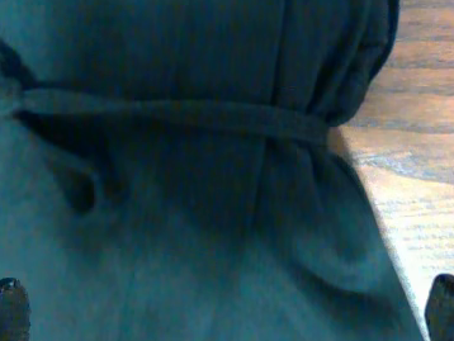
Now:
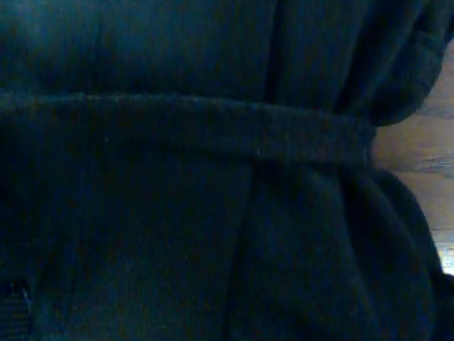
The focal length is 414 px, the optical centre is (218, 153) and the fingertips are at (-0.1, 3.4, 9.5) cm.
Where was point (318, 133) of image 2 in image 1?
[297, 123]
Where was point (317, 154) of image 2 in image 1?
[297, 134]
